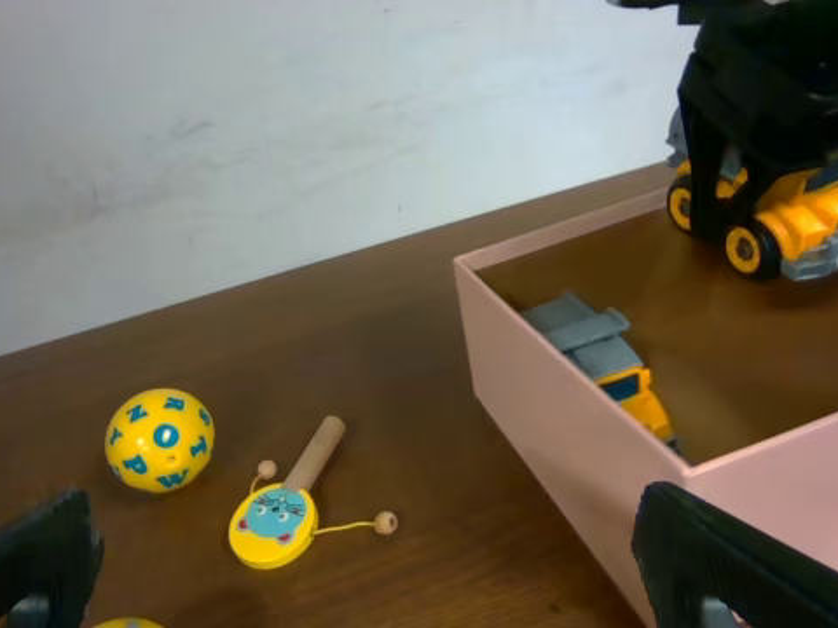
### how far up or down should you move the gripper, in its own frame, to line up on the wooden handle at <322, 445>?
15.4 cm down

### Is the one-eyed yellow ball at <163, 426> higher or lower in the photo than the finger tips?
higher

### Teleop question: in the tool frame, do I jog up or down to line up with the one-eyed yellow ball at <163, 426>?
down

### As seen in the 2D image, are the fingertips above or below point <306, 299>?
below

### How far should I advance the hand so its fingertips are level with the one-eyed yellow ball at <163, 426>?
19.8 cm

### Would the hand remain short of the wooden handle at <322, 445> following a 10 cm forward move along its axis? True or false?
true

